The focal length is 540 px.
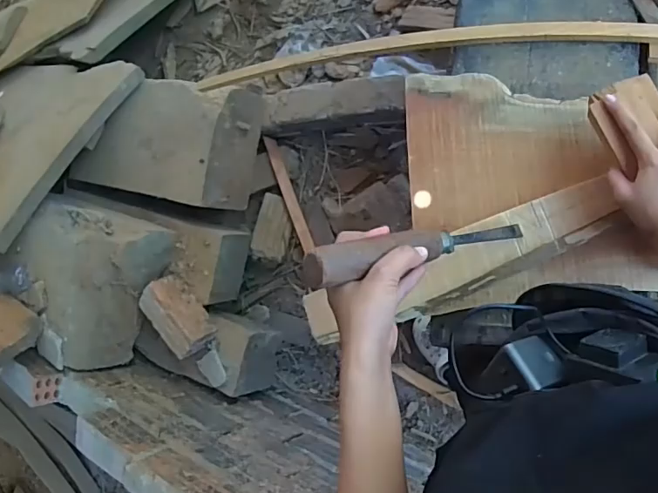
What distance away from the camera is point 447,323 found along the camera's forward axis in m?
0.615

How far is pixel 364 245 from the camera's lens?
417 mm

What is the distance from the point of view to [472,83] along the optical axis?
62.6 cm

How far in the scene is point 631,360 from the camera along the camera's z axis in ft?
1.079

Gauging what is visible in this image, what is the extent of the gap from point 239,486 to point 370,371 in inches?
23.23

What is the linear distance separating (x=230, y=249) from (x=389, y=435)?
910mm

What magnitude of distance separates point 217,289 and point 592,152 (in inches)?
35.25

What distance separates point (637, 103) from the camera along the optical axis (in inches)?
17.29

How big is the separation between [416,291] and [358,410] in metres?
0.248

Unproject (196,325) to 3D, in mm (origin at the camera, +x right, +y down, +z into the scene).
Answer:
(-301, 162, 1166)

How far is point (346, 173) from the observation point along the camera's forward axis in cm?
139.9

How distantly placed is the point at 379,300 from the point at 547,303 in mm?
156

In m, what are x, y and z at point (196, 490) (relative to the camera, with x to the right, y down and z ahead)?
(-0.236, 0.371, 0.788)

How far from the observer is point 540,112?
0.582 metres

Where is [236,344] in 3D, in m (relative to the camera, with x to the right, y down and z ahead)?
(-0.213, 0.209, 1.182)

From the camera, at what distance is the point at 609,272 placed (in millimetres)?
523

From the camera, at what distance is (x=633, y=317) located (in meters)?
0.353
